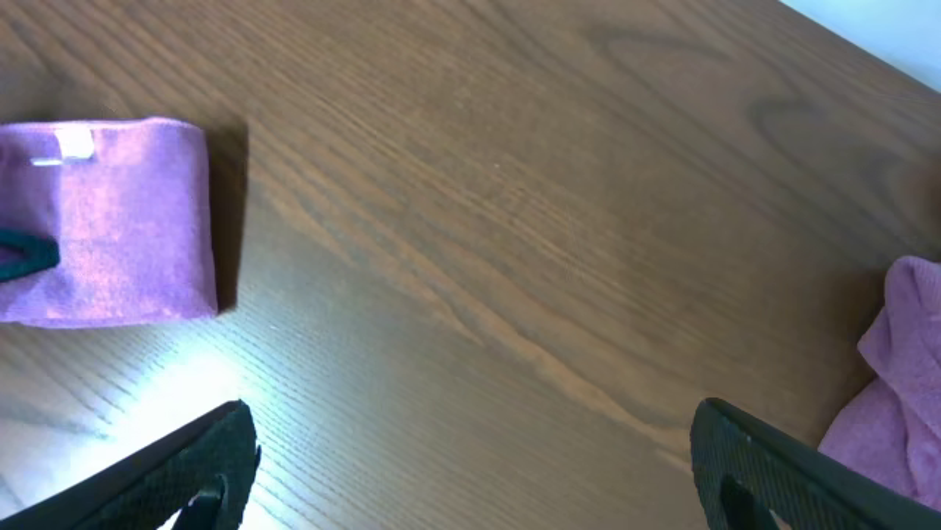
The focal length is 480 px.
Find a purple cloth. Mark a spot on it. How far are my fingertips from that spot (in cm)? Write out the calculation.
Where the fingertips would meet: at (464, 438), depth ≈ 9.5 cm
Purple cloth: at (119, 203), depth ≈ 29.5 cm
Forward = object depth - fingertip depth = 29.5 - 9.5 = 20.0 cm
Right of the fingertips ≈ -21.6 cm
Down from the fingertips ≈ -7.1 cm
Straight-line distance = √(forward² + right² + down²) = √(20.0² + (-21.6)² + (-7.1)²) = 30.3 cm
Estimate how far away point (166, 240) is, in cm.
29.7
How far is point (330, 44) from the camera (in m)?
0.355
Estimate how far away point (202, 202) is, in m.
0.310
